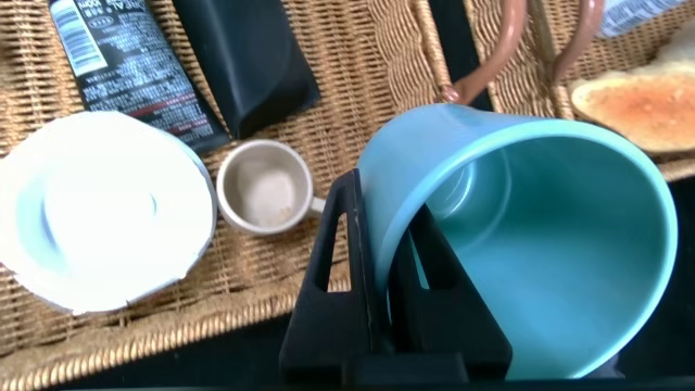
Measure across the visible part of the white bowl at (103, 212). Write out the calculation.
True size ≈ 10.1 cm
Edge pixels: (108, 111), (108, 311)
Size in pixels = 311 - 111 = 200 px
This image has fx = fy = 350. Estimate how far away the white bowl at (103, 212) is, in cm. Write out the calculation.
Distance from the camera = focal length * true size / size in pixels = 350 * 10.1 / 200 = 17.7 cm
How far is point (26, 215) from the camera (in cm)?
17.6
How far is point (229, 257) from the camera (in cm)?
23.1
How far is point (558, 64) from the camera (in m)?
0.237
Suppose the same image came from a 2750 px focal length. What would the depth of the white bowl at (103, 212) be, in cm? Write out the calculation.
Distance from the camera = focal length * true size / size in pixels = 2750 * 10.1 / 200 = 138.9 cm
